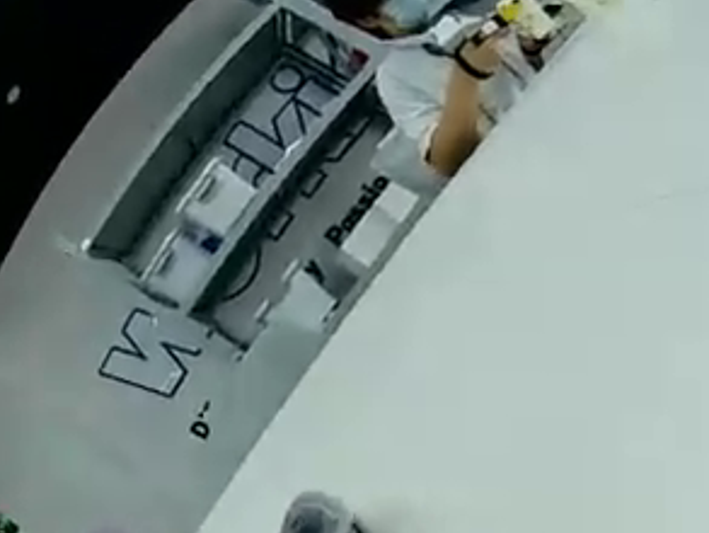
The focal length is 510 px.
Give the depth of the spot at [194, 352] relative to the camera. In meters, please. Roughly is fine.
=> 2.52 meters.
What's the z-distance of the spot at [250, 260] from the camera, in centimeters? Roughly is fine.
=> 255 centimeters.
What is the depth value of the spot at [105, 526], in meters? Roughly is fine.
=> 2.31 meters.
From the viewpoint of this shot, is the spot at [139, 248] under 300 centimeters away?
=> Yes.
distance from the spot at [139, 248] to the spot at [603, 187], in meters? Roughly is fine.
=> 2.56 meters.
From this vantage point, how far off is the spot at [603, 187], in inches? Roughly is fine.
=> 12 inches.
